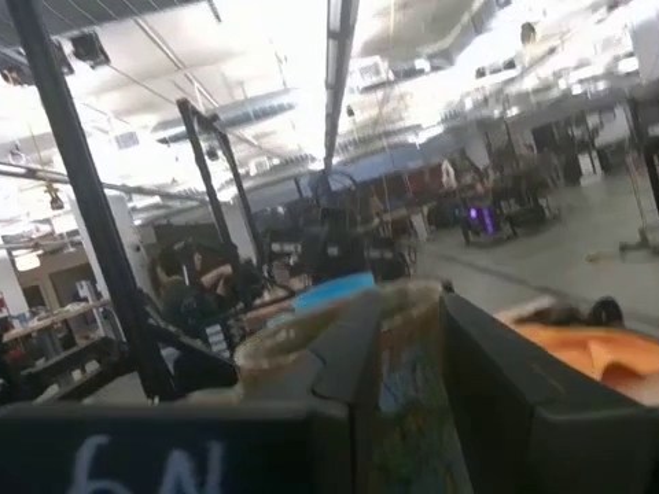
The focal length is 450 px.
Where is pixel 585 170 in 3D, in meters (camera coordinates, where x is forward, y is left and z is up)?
(4.549, -2.759, 0.823)

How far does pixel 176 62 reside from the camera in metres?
3.873

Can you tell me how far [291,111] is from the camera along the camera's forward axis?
5.054m

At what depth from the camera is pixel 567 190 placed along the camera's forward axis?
4645 millimetres

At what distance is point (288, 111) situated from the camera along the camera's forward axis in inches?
198.60

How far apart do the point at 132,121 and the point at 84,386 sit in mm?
4301

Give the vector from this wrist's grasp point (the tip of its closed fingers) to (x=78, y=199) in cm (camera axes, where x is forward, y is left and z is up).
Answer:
(63.3, 41.4, 9.3)

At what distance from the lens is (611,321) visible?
68.5 cm

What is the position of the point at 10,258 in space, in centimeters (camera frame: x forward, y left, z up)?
(463.9, 310.3, -11.3)

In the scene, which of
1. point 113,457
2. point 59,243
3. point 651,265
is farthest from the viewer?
point 59,243

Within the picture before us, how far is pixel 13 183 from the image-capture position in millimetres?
4679

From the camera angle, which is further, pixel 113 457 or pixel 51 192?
pixel 51 192

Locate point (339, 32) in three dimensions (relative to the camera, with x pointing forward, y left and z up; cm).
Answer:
(299.1, -7.6, 144.6)

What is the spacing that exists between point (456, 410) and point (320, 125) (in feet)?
17.043

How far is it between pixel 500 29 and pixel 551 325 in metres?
4.887

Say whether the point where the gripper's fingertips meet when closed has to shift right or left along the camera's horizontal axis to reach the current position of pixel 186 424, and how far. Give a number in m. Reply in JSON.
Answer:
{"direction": "left", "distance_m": 0.032}

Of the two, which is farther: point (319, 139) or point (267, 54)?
point (319, 139)

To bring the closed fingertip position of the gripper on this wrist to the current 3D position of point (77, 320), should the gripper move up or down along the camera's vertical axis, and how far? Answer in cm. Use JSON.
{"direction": "down", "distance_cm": 65.5}

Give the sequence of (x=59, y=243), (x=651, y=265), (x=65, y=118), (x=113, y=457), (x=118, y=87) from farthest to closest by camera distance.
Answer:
(x=59, y=243) → (x=118, y=87) → (x=651, y=265) → (x=65, y=118) → (x=113, y=457)

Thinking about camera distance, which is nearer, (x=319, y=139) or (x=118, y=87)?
(x=118, y=87)

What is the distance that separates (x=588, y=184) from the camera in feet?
14.878

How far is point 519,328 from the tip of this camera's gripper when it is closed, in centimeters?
68.6

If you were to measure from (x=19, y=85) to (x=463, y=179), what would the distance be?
4.107 metres

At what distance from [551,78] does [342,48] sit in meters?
2.716

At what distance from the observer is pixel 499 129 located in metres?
4.872

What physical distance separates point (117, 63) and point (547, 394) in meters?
4.263

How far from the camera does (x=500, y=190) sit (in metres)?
4.939
